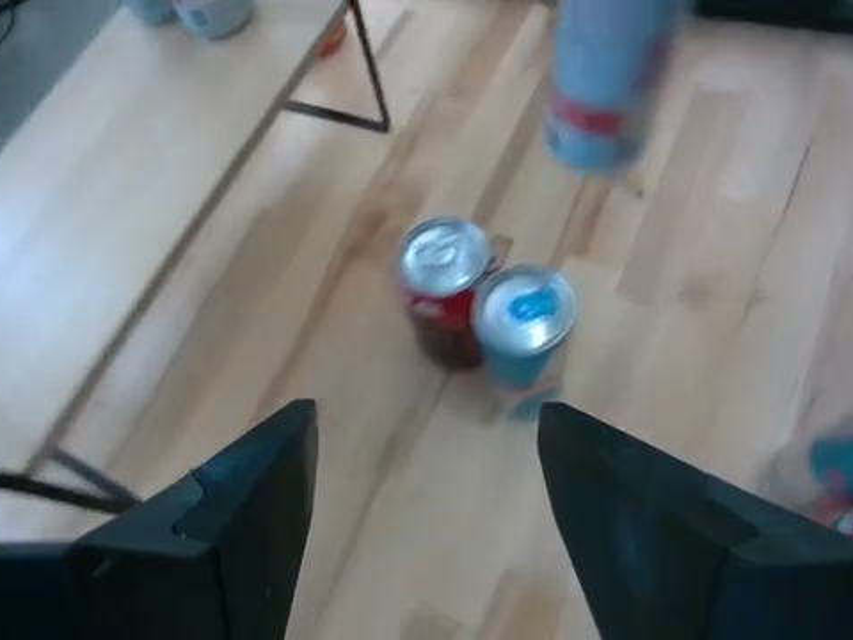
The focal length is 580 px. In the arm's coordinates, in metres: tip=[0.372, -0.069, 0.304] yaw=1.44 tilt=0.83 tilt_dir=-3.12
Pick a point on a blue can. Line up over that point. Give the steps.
Blue can: at (526, 299)
Spot straight below the gripper: (475, 562)
Error right in the image ≈ 0.041 m
Error up in the image ≈ 0.119 m
Image right, in the arm's axes = (cos(yaw), sin(yaw)) = (cos(1.44), sin(1.44)) = (0.130, 0.991)
Image up, in the arm's axes = (-sin(yaw), cos(yaw)) = (-0.991, 0.130)
Move = error right · image right + error up · image up = 0.041 · (0.130, 0.991) + 0.119 · (-0.991, 0.130) = (-0.113, 0.056) m
New position = tip + move = (0.372, -0.069) + (-0.113, 0.056) = (0.259, -0.013) m
Length of the move = √((-0.113)² + 0.056²) = 0.126 m
Lined up to begin with (within 0.02 m)? 0.126 ≥ 0.02, so no
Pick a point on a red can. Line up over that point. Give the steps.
Red can: at (448, 264)
Spot straight below the gripper: (475, 562)
Error right in the image ≈ 0.000 m
Error up in the image ≈ 0.153 m
Image right, in the arm's axes = (cos(yaw), sin(yaw)) = (cos(1.44), sin(1.44)) = (0.130, 0.991)
Image up, in the arm's axes = (-sin(yaw), cos(yaw)) = (-0.991, 0.130)
Move = error right · image right + error up · image up = 0.000 · (0.130, 0.991) + 0.153 · (-0.991, 0.130) = (-0.152, 0.020) m
New position = tip + move = (0.372, -0.069) + (-0.152, 0.020) = (0.220, -0.049) m
Length of the move = √((-0.152)² + 0.020²) = 0.153 m
Lined up to begin with (within 0.02 m)? 0.153 ≥ 0.02, so no
